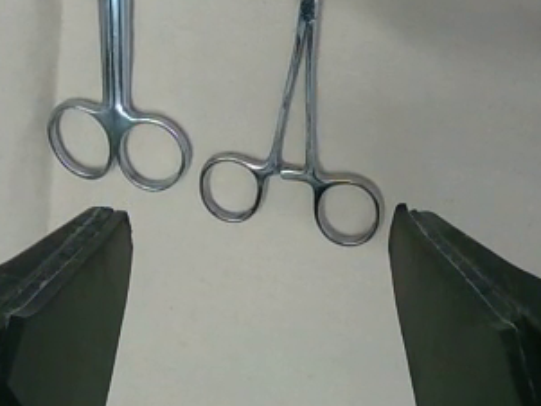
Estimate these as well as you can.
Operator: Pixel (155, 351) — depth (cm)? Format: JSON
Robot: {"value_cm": 31.1}
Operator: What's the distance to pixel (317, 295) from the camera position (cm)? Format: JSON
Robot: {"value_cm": 27.2}
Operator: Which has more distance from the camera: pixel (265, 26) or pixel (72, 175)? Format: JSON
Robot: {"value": "pixel (72, 175)"}
